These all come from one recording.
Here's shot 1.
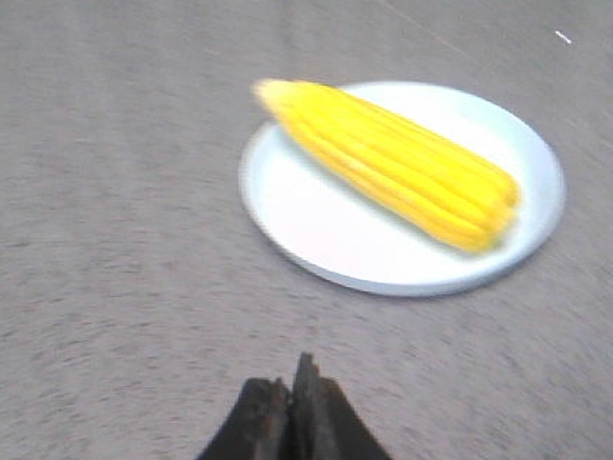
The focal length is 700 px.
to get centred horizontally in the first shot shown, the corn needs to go left.
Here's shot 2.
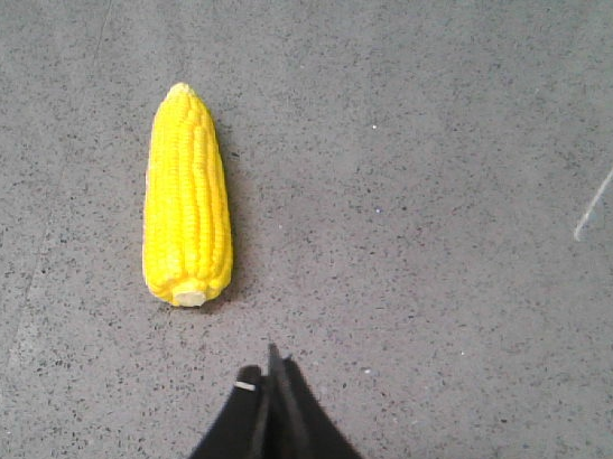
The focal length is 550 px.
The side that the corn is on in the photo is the left.
